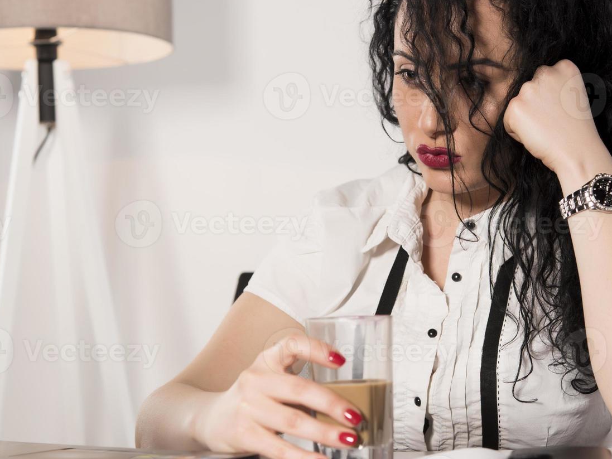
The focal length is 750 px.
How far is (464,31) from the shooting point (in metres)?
1.09

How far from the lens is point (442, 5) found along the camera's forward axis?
3.66ft

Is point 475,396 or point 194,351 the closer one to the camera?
point 475,396

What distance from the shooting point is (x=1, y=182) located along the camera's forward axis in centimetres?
232

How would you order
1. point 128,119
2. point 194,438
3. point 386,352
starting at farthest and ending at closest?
1. point 128,119
2. point 194,438
3. point 386,352

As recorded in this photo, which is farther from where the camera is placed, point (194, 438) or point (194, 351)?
point (194, 351)

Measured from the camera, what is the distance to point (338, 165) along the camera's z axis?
2.14 metres

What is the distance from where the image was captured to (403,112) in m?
1.18

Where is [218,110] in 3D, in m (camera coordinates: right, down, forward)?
(-0.26, -0.35, 2.25)

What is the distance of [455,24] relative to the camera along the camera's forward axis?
1.10 m

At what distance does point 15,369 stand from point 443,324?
1596 mm

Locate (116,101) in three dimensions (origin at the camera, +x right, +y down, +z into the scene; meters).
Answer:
(-0.59, -0.40, 2.35)

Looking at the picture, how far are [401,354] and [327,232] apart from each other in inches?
9.6

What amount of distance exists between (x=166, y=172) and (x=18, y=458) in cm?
166

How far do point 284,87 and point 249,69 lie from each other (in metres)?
0.12

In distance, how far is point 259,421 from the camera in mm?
721

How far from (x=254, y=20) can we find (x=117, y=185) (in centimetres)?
65

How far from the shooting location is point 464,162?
1.13 metres

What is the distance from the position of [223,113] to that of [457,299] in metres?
1.28

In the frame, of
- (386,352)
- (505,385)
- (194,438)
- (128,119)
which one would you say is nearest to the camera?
(386,352)

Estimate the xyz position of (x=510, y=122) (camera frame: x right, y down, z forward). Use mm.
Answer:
(283, -149, 1043)

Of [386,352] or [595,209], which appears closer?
[386,352]

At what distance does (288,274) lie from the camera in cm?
126
